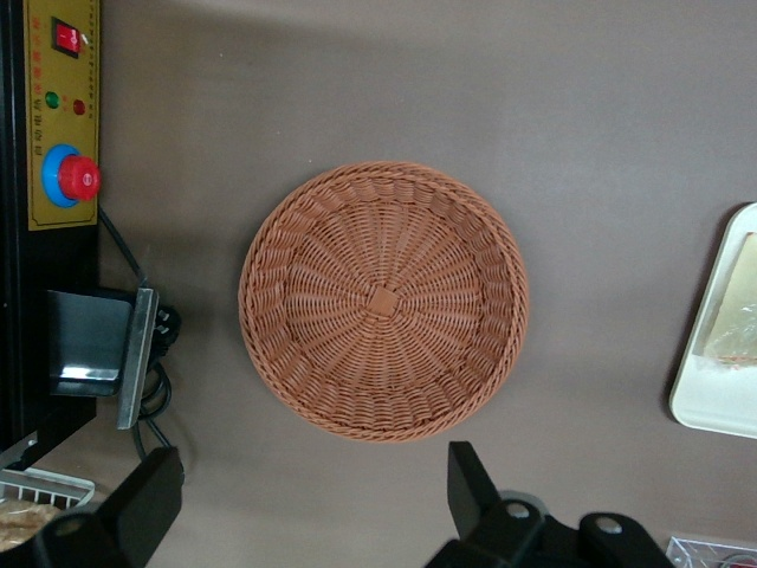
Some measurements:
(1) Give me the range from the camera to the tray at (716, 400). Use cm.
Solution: 53.8
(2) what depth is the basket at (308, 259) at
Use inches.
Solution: 19.7
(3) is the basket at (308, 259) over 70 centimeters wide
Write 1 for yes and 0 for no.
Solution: 0
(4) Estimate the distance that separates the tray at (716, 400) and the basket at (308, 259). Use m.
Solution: 0.503
